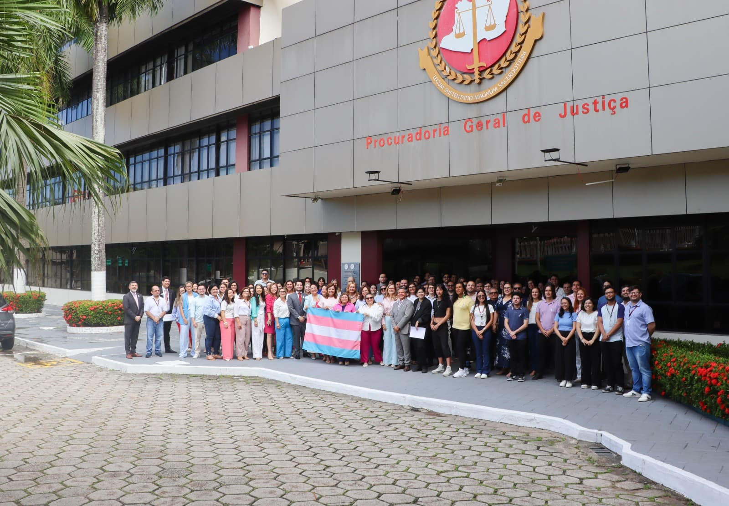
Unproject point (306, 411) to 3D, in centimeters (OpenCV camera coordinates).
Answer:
(-92, 254, 969)

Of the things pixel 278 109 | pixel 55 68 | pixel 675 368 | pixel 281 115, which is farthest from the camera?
pixel 55 68

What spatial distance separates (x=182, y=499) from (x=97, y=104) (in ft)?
67.2

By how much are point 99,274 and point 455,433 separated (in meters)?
18.7

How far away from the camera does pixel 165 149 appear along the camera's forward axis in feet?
94.8

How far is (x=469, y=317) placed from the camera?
12.4 metres

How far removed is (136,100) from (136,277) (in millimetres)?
8850

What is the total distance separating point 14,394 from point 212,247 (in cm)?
1505

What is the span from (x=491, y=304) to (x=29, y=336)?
1607 centimetres

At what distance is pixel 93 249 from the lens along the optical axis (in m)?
23.2

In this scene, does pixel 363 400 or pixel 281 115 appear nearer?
pixel 363 400

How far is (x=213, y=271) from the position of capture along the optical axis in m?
25.7

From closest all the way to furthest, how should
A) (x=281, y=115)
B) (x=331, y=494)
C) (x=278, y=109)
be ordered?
1. (x=331, y=494)
2. (x=281, y=115)
3. (x=278, y=109)

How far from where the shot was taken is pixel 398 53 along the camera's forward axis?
15672 mm

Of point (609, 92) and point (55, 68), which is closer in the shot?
point (609, 92)

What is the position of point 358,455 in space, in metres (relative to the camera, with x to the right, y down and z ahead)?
(-0.07, 2.44, 7.28)

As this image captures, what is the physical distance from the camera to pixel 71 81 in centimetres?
3359

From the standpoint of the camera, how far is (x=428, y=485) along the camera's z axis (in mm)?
6223

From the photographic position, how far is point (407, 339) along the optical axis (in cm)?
1323

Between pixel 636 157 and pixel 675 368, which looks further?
pixel 636 157

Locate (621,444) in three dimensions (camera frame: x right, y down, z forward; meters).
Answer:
(3.16, 2.35, 7.44)

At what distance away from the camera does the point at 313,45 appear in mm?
18016

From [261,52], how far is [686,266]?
15.8m
